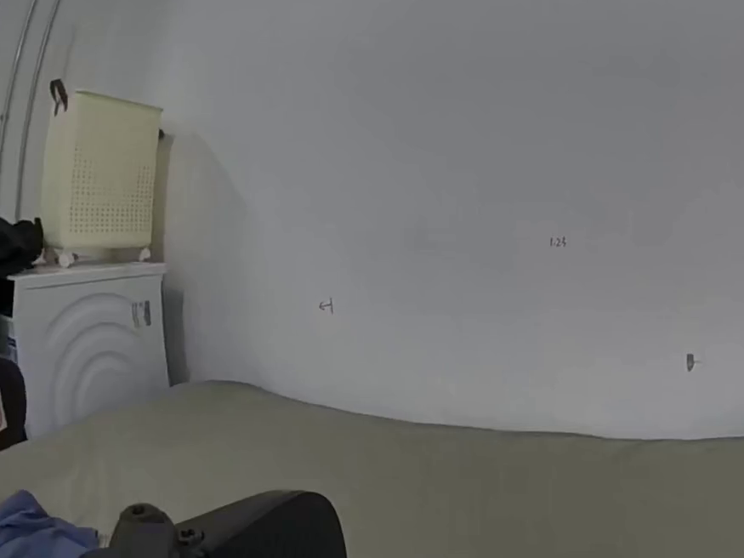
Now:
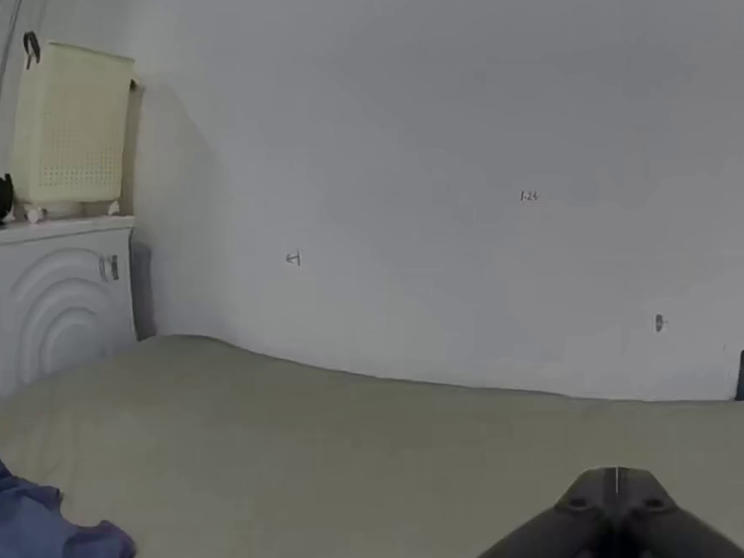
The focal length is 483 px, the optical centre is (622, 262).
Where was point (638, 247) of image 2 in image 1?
[666, 289]
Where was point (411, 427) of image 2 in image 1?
[448, 472]
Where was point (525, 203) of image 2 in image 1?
[554, 249]
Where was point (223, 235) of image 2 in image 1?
[254, 282]
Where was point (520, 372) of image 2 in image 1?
[554, 415]
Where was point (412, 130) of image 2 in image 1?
[440, 180]
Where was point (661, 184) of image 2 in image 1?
[687, 225]
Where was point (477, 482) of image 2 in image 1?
[516, 526]
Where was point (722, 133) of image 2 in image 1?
out of view
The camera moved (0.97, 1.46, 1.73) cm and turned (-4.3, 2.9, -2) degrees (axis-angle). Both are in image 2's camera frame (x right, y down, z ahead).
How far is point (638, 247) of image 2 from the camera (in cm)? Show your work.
Match in image 1: (666, 289)
Lens distortion: small
Without the rotation = (666, 289) rotated by (4.3, -2.9, 2) degrees = (641, 254)
Shift in y = 254 - 247 = 7 px, too small to triangulate
Depth ≈ 115.6 cm
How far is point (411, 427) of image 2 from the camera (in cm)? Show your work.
Match in image 1: (448, 472)
Lens distortion: too large to triangulate
Depth ≈ 84.4 cm
